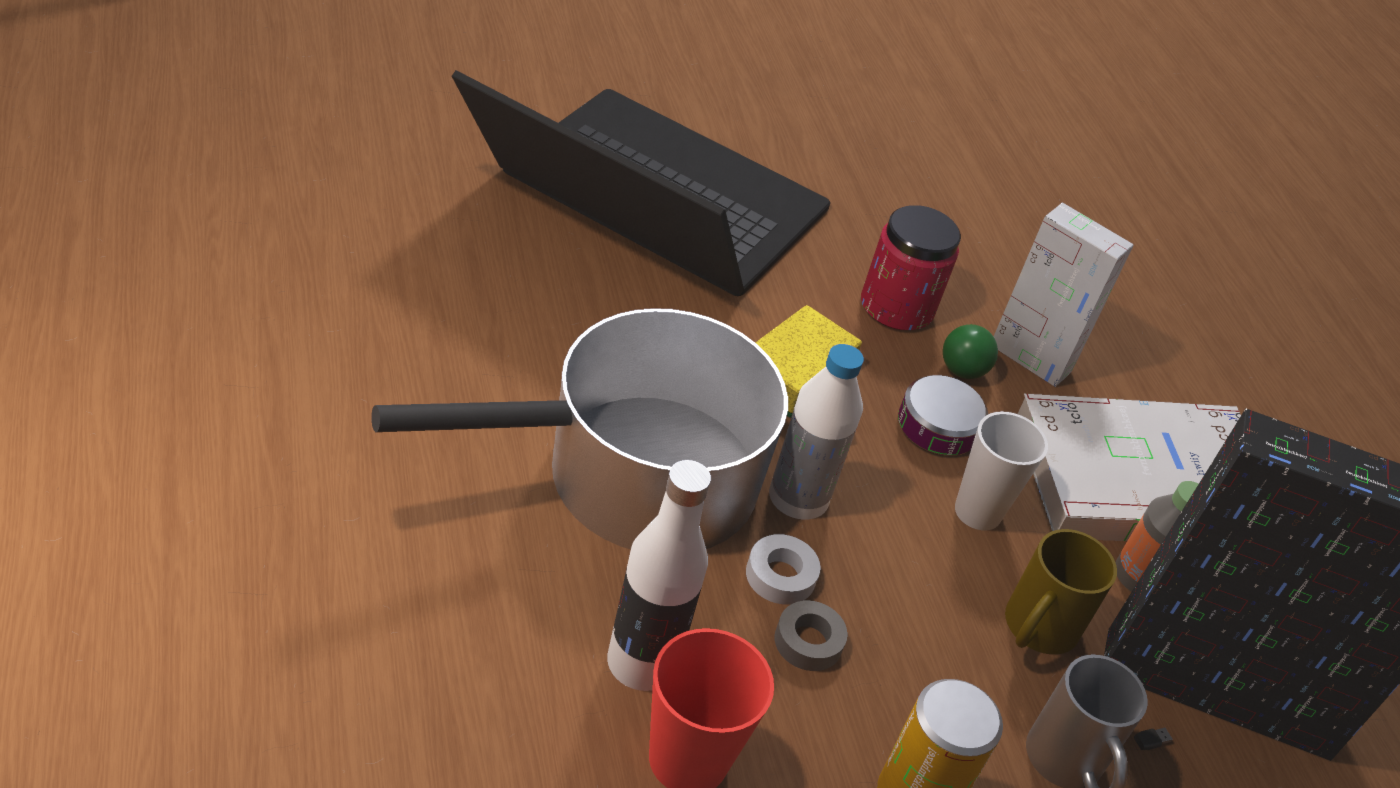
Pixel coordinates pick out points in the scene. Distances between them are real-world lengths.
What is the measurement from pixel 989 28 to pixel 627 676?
1.248 metres

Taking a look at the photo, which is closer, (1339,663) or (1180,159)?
(1339,663)

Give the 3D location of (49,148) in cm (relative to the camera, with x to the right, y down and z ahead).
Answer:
(-68.2, -25.7, 154.3)

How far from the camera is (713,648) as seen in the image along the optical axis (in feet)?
3.686

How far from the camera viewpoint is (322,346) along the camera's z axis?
1409mm

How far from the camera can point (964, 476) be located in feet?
4.506

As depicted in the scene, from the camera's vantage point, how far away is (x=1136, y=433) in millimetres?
1476

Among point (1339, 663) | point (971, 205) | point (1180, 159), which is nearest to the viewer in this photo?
point (1339, 663)

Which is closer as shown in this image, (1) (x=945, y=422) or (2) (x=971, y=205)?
(1) (x=945, y=422)

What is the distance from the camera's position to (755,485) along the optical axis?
1.297m

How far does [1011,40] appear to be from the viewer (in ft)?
6.769

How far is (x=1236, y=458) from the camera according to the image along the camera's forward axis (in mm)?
1101

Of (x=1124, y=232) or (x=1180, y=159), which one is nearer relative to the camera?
(x=1124, y=232)

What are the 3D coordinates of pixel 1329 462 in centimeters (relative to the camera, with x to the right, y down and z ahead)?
(47.1, 5.1, 110.2)

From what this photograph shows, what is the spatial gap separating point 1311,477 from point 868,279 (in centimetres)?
58.3

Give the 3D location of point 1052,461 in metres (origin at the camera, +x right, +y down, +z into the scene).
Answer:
(0.342, 0.065, 1.426)

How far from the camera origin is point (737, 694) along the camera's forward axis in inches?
44.77

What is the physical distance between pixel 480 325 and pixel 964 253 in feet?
1.893

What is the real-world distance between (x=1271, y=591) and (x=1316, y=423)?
48.4 centimetres

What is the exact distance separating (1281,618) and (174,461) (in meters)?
0.938

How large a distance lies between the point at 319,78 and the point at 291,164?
16.9 cm

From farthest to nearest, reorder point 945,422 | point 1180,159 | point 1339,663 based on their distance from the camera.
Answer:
point 1180,159
point 945,422
point 1339,663

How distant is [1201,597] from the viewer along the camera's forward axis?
1199 mm
